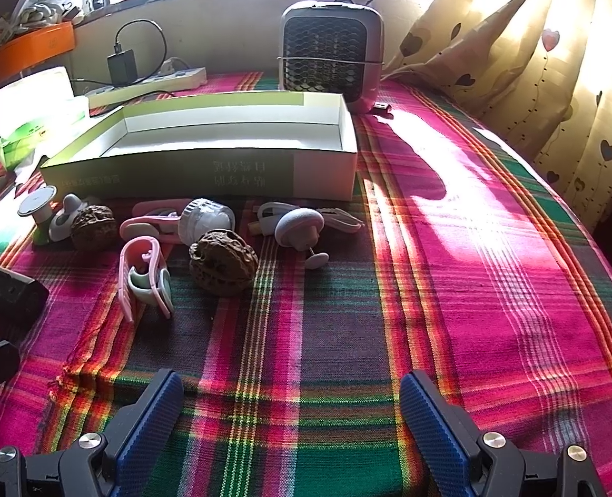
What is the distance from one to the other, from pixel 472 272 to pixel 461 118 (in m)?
0.341

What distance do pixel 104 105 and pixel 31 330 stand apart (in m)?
0.507

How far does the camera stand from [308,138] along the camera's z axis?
282 mm

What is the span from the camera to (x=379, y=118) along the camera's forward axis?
0.352 meters

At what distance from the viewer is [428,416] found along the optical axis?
8.3 centimetres

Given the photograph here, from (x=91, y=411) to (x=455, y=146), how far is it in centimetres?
36.7

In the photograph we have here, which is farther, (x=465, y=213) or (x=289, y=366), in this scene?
(x=465, y=213)

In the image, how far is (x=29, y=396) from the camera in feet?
0.314

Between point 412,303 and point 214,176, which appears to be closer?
point 412,303

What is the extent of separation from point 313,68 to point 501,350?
0.322m

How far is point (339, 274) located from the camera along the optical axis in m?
0.161

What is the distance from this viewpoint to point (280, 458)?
9.3 centimetres

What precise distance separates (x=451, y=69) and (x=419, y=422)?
59.4 cm

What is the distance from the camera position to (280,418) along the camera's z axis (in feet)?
0.343

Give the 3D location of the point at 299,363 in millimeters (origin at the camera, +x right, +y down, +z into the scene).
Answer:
(-2, 45, 123)

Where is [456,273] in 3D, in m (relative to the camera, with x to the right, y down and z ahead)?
(0.083, 0.012, 0.164)

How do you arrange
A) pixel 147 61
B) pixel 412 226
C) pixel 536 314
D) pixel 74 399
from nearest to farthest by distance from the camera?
1. pixel 74 399
2. pixel 536 314
3. pixel 412 226
4. pixel 147 61

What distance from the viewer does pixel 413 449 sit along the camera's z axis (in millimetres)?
95

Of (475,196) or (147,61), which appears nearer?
(475,196)

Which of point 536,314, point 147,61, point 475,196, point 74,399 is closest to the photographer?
point 74,399

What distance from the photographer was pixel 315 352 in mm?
127

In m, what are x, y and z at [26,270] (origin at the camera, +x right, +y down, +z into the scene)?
(-0.184, 0.008, 0.155)

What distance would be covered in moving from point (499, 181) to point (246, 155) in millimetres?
224
